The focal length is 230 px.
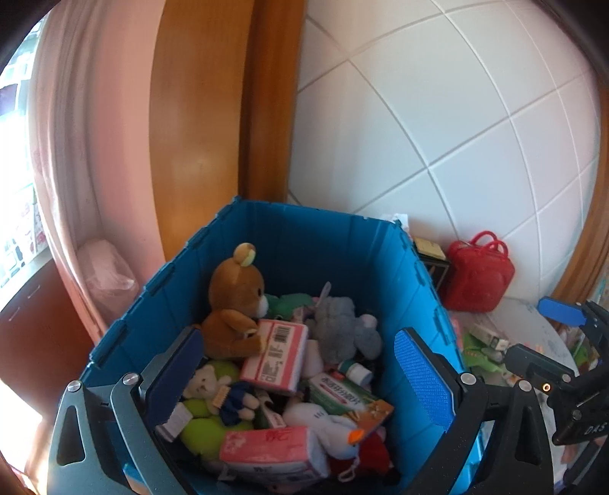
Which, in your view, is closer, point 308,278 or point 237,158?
point 237,158

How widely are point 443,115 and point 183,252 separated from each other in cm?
78.4

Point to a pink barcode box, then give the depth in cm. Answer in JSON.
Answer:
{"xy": [274, 354], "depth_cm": 34.2}

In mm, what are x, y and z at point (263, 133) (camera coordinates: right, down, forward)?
(-97, -332, 545)

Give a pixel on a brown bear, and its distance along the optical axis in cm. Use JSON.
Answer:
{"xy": [236, 300], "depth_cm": 35.0}

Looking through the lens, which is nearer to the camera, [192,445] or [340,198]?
[192,445]

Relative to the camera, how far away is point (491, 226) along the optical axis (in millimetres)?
670

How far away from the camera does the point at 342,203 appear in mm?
732

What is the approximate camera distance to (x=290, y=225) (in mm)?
570

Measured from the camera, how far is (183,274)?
0.318m

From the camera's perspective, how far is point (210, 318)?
338mm

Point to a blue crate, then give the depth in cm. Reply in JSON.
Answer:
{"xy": [304, 248], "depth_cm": 59.2}

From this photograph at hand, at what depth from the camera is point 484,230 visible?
68.4cm

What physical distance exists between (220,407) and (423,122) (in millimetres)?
843

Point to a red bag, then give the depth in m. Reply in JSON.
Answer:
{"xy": [477, 280], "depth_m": 0.610}

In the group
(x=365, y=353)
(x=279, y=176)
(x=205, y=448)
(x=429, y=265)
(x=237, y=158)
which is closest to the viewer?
(x=205, y=448)

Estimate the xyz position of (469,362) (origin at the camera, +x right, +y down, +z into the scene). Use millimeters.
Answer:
(459, 278, 467)

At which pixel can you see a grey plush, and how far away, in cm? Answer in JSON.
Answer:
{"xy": [342, 331], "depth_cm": 39.0}

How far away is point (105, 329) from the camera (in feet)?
2.647

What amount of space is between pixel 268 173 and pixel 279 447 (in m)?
0.610

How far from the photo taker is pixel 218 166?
1.828 feet

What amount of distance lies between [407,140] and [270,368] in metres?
0.695
